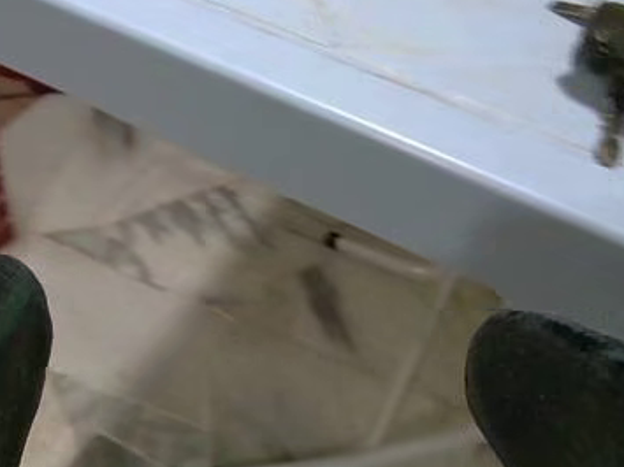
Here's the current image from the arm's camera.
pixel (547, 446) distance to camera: 0.090 meters.
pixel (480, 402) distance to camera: 0.106 meters.
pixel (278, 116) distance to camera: 0.244 meters.
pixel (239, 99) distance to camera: 0.246 meters.
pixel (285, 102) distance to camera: 0.240 meters.
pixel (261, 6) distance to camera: 0.274 meters.
